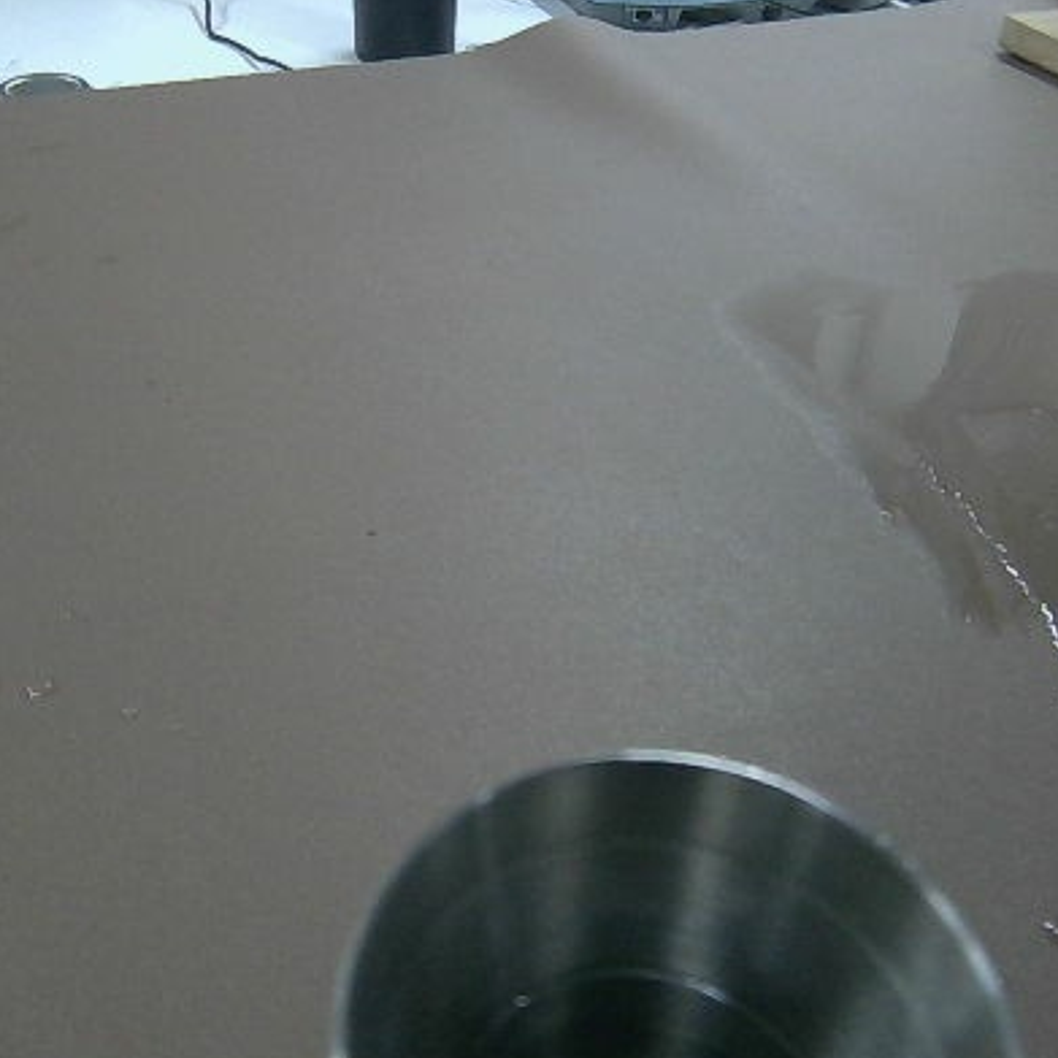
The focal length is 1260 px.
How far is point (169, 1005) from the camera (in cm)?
21.0
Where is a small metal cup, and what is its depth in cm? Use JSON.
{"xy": [672, 970], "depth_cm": 11.2}
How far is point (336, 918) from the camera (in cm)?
22.4
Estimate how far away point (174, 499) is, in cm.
31.7
